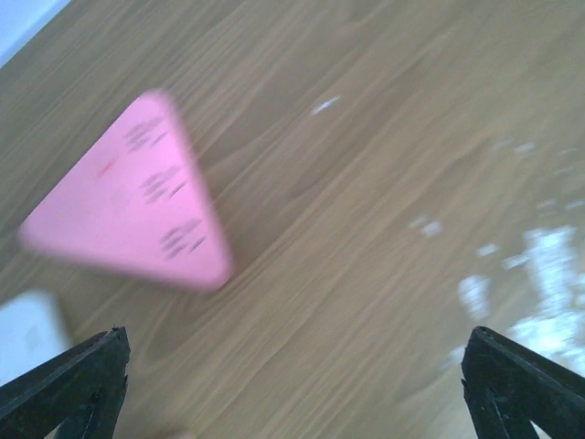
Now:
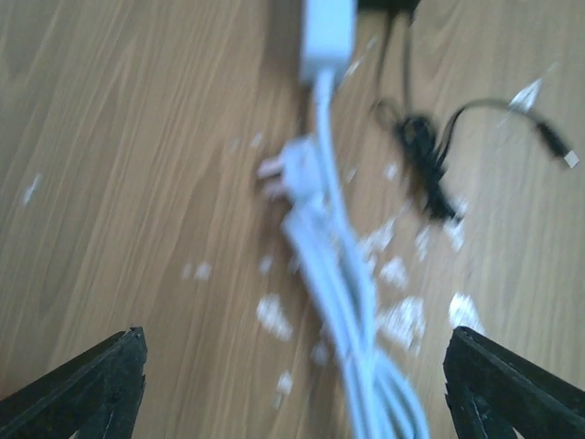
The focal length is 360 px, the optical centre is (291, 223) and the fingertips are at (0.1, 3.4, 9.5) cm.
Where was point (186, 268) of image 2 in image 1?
[418, 219]
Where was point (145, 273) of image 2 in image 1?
[383, 207]
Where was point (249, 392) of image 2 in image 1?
[424, 344]
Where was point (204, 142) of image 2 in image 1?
[477, 130]
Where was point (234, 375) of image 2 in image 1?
[418, 324]
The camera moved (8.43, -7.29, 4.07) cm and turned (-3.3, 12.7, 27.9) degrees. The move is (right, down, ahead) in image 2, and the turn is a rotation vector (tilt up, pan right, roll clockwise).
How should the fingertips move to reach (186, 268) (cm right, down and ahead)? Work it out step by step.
Match in image 1: (418, 219)
Lens distortion: small
Corrected for the turn = (418, 219) rotated by (3.3, -12.7, -27.9) degrees = (316, 162)
Disparity in x = 316 − 186 = 130 px
Pixels from centre = 316 − 291 = 25 px
Depth = (focal length × move right − pixels from centre × move ahead) / disparity = (360 × 8.43 − 25 × 4.07) / 130 = (3034.8 − 101.75) / 130 = 2933.05 / 130 = 22.6 cm
Right of the camera = (x − centre x) × depth / focal length = (186 − 291) × 22.6 / 360 = -6.6 cm
Down from the camera = (y − centre y) × depth / focal length = (268 − 223) × 22.6 / 360 = 2.8 cm
From the fingertips = (right, down, depth) − fingertips = (-6.6, 2.8, 22.6) − (0.1, 3.4, 9.5) = (-6.7, -0.6, 13.1) cm
Between the fingers? no
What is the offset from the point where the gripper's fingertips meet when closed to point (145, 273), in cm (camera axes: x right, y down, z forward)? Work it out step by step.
Match in image 1: (383, 207)
Lens distortion: small
Corrected for the turn = (383, 207) rotated by (3.3, -12.7, -27.9) degrees = (282, 166)
Disparity in x = 282 − 145 = 137 px
Pixels from centre = 282 − 291 = -9 px
Depth = (focal length × move right − pixels from centre × move ahead) / disparity = (360 × 8.43 − (-9) × 4.07) / 137 = (3034.8 − (-36.63)) / 137 = 3071.43 / 137 = 22.4 cm
Right of the camera = (x − centre x) × depth / focal length = (145 − 291) × 22.4 / 360 = -9.1 cm
Down from the camera = (y − centre y) × depth / focal length = (273 − 223) × 22.4 / 360 = 3.1 cm
From the fingertips = (right, down, depth) − fingertips = (-9.1, 3.1, 22.4) − (0.1, 3.4, 9.5) = (-9.2, -0.3, 12.9) cm
Between the fingers? no
